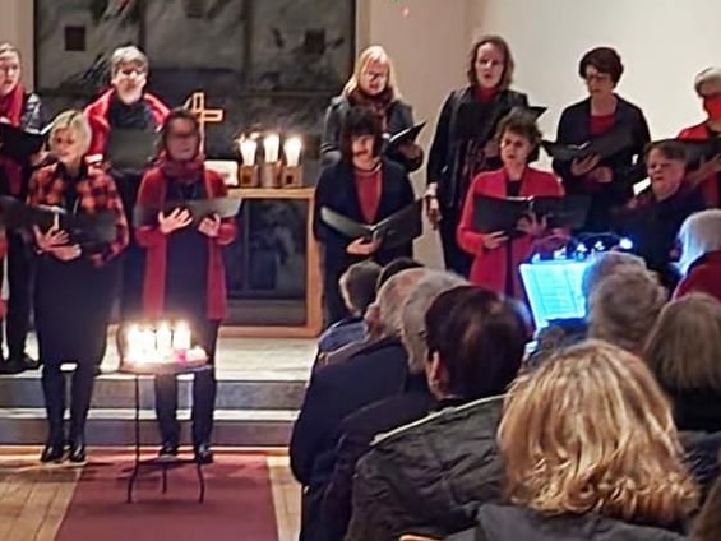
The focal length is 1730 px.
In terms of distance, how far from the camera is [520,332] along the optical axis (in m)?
3.18

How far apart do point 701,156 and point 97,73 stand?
177 inches

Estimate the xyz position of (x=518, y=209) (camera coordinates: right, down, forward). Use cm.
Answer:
(59, -23, 651)

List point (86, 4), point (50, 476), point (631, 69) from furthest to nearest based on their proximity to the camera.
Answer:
point (86, 4) > point (631, 69) > point (50, 476)

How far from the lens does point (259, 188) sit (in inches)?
357

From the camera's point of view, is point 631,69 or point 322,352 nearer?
point 322,352

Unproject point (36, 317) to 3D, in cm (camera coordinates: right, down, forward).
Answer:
(-128, 19, 681)

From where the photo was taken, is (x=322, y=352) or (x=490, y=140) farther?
(x=490, y=140)

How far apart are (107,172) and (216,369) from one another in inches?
55.5

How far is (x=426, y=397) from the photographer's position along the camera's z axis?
3.67 metres

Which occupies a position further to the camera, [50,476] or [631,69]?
[631,69]

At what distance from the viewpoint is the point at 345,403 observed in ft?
13.6

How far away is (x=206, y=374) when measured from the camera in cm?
686

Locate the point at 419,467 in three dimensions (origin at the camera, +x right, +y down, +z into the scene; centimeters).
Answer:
(10, 34, 303)

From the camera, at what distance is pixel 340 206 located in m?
7.08

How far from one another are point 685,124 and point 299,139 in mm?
2319

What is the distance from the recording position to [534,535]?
2368 mm

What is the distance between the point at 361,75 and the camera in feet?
24.6

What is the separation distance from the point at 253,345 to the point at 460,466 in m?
6.06

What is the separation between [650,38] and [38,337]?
3.28m

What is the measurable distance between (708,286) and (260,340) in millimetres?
3952

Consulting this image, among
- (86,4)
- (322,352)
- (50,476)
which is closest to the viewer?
(322,352)

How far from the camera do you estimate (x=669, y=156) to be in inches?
255
